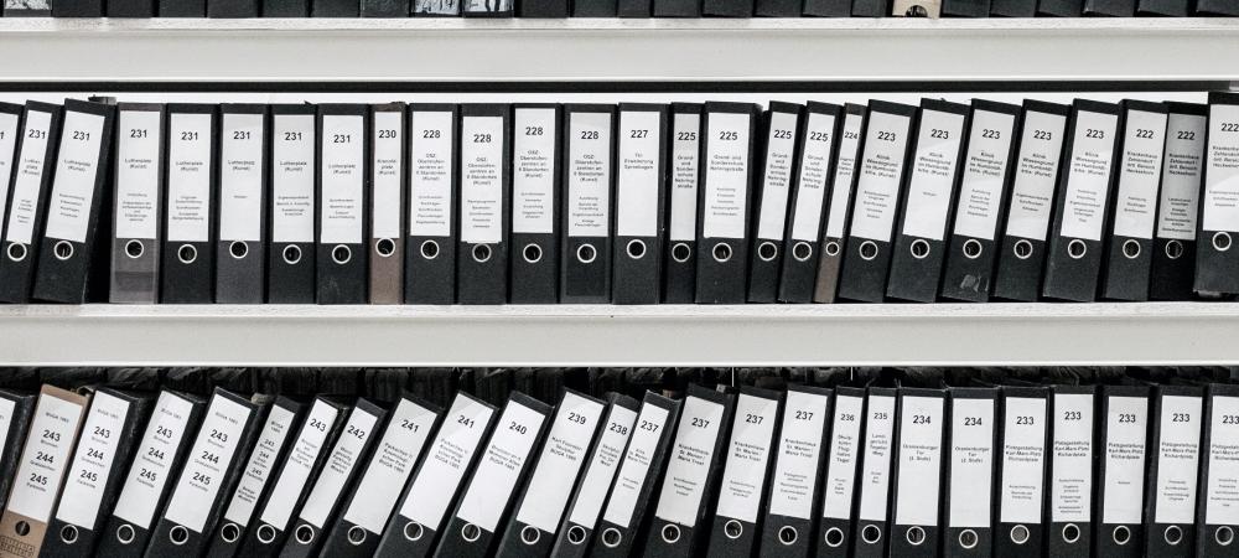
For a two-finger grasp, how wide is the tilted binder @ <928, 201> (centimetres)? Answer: 8.0 centimetres
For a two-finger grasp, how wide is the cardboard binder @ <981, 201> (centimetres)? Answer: 7.2 centimetres
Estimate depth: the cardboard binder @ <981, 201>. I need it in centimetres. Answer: 223.3 centimetres
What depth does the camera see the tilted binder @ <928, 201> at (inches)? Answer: 87.7 inches
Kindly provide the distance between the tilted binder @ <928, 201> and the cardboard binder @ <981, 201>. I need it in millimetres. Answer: 86 millimetres
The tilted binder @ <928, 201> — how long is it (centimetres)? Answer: 31.8 centimetres
